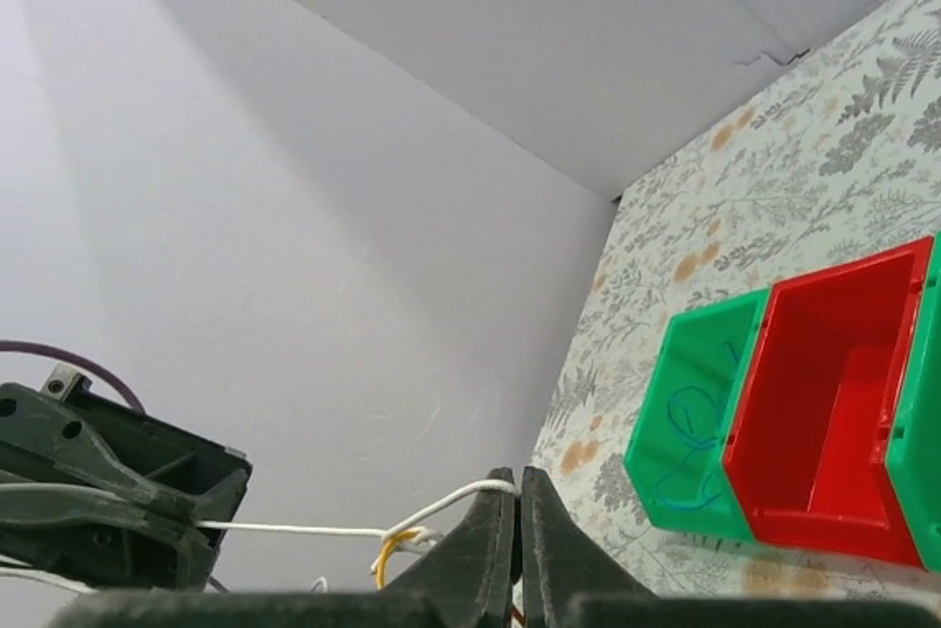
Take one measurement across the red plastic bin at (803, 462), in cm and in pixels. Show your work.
Physical size ≈ 17.9 cm
Opposite edges: (820, 549), (831, 269)
Size in pixels = √((831 − 820)² + (549 − 269)²) = 280 px
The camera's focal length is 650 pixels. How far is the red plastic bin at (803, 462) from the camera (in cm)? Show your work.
Distance from the camera = focal length × physical size / size in pixels = 650 × 17.9 / 280 = 41.6 cm
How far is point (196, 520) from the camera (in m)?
0.221
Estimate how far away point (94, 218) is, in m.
0.760
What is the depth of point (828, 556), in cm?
42.6
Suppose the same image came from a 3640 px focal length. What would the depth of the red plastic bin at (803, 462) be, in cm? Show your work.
Distance from the camera = focal length × physical size / size in pixels = 3640 × 17.9 / 280 = 232.7 cm
